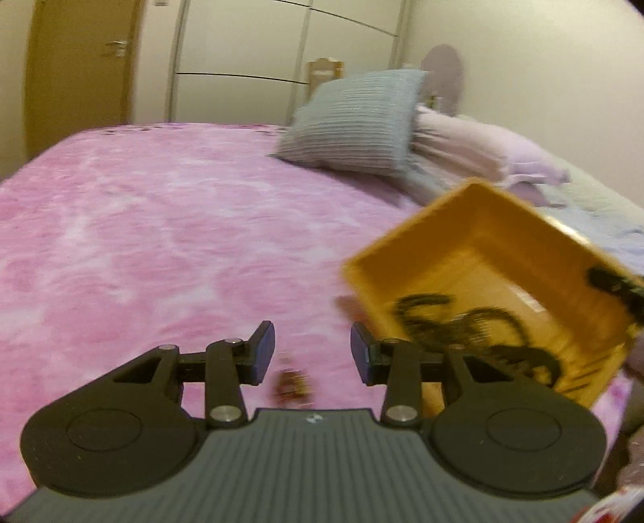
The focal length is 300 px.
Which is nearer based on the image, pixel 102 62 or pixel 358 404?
pixel 358 404

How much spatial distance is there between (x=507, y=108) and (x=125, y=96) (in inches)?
96.31

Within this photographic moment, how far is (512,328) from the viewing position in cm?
24.3

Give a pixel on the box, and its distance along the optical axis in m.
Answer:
(502, 281), 0.286 m

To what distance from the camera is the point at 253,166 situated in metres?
0.716

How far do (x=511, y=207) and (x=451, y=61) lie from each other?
2097mm

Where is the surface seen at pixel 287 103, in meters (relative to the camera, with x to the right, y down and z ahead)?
(-0.206, -1.140, 2.052)

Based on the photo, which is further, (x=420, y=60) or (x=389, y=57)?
(x=389, y=57)

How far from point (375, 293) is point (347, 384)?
13.2 cm

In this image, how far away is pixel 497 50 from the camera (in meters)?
1.345

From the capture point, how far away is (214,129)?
41.11 inches

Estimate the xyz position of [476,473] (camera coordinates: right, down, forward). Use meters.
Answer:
(0.029, 0.040, 0.038)

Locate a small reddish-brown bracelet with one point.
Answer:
(291, 386)

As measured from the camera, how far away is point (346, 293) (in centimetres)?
34.5

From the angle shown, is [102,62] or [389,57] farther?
[389,57]

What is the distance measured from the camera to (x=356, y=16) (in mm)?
1826

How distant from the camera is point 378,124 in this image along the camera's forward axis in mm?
646

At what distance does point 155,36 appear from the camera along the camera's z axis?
4.475ft

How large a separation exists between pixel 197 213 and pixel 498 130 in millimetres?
679
